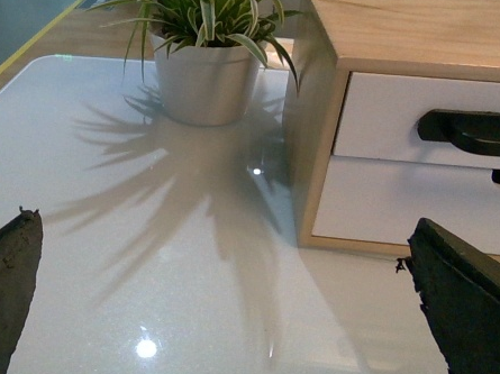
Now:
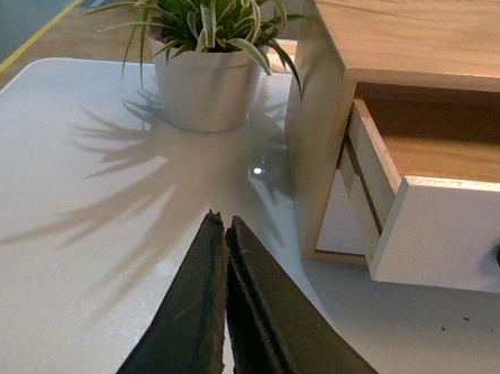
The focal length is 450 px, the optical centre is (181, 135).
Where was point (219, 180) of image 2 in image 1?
[218, 171]
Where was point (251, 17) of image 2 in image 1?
[249, 13]
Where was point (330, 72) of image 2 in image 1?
[325, 65]
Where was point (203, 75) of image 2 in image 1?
[203, 70]
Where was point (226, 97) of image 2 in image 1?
[225, 91]
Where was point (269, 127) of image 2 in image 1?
[267, 121]
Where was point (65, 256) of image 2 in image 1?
[70, 242]
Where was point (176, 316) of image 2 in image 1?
on the gripper
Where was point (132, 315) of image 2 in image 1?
[134, 297]
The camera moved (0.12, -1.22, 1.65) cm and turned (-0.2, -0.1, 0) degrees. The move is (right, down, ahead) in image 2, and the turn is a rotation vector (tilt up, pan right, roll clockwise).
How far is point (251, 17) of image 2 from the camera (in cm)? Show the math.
In image 1: (249, 13)
Lens distortion: small
Corrected for the turn = (249, 13) rotated by (0.2, 0.1, 0) degrees = (250, 11)
Parallax in y = 11 - 17 = -6 px, too small to triangulate
Depth by eye ≈ 55.8 cm
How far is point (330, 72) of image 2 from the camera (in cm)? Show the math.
In image 1: (325, 65)
Lens distortion: small
Corrected for the turn = (325, 65) rotated by (0.2, 0.1, 0) degrees = (326, 63)
Parallax in y = 63 - 72 = -9 px, too small to triangulate
Depth by eye ≈ 38.3 cm
